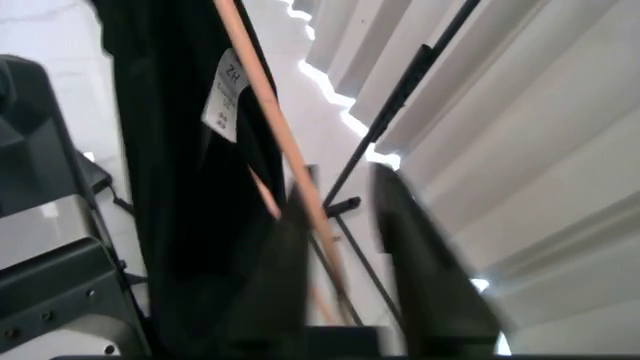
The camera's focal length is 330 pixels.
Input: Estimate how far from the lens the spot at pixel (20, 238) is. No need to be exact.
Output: 276 millimeters.
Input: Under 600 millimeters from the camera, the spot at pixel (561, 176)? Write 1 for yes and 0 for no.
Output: 0
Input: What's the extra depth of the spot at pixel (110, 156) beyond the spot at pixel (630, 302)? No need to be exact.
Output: 267 millimeters.
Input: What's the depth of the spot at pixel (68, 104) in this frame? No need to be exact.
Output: 1133 millimeters.
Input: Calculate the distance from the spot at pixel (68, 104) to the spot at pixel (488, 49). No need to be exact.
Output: 1421 millimeters.
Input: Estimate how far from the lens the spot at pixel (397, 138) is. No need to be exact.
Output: 1340 millimeters.
